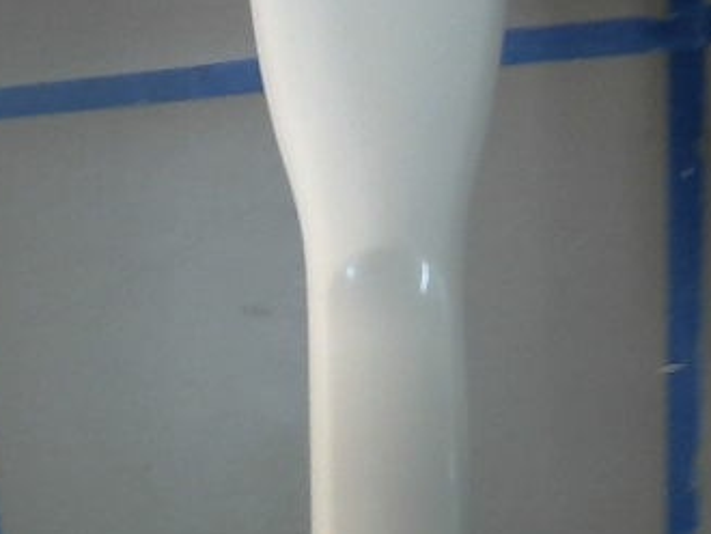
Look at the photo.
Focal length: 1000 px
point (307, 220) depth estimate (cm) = 14.8
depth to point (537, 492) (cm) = 31.2
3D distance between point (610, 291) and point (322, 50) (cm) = 17.4
